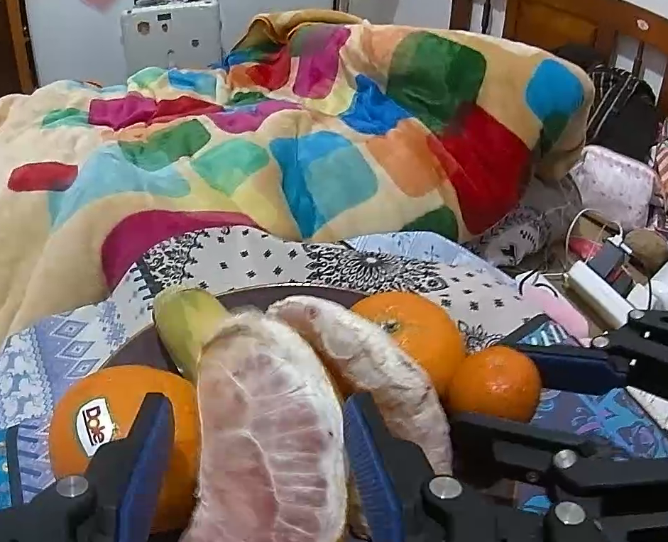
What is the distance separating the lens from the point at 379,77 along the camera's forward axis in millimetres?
648

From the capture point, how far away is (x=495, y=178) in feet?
1.72

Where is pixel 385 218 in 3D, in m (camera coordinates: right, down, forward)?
(0.055, -0.056, 0.465)

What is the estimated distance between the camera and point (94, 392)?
0.409 feet

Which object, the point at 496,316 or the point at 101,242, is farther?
the point at 101,242

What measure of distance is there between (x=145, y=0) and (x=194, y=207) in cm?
140.9

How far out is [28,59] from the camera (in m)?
1.28

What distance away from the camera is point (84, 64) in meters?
1.46

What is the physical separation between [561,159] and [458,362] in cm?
61.7

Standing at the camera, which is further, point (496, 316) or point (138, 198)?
point (138, 198)

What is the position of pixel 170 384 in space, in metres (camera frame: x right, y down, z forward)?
(-0.057, 0.040, 0.142)

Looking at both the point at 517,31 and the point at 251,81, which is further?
the point at 517,31

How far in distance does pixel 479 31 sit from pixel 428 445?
1.62m

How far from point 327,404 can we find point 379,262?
0.576 feet

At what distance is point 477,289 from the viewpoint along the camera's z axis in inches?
10.69

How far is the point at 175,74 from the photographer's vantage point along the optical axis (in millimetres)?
807

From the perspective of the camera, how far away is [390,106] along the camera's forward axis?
0.61 meters

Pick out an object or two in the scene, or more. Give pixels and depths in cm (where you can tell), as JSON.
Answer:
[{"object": "greenish banana", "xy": [188, 325], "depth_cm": 18.4}, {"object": "bunched multicoloured blanket", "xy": [188, 149], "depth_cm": 49.6}, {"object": "wooden headboard", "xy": [614, 20]}, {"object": "large pomelo wedge", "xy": [265, 489], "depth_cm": 11.7}]
